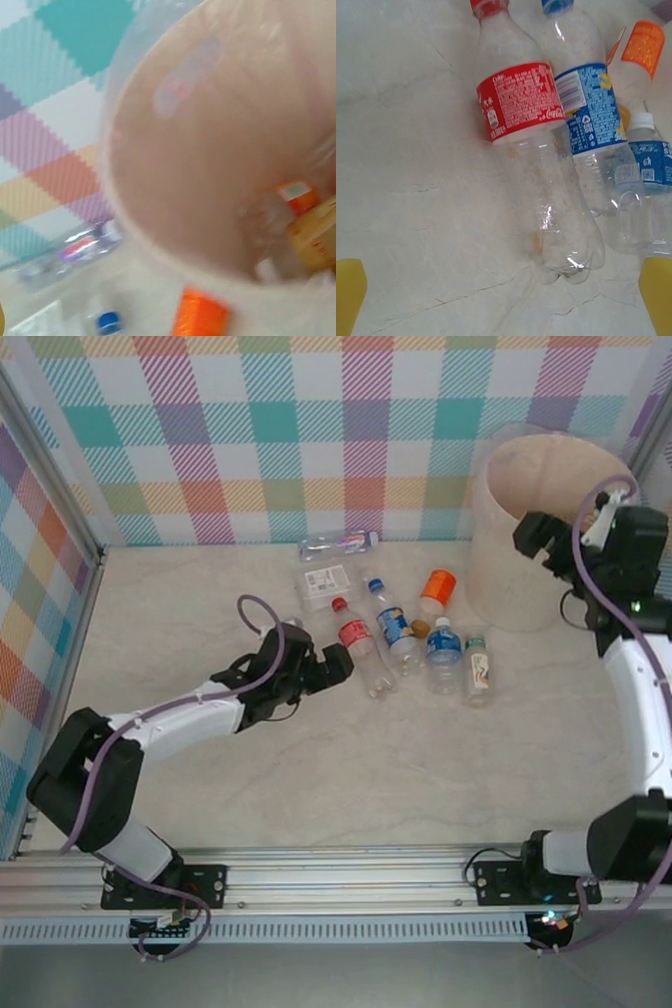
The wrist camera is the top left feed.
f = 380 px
Q1. How much space is there between your fingertips and the round cream bin at (198, 123)?
A1. 26.7 centimeters

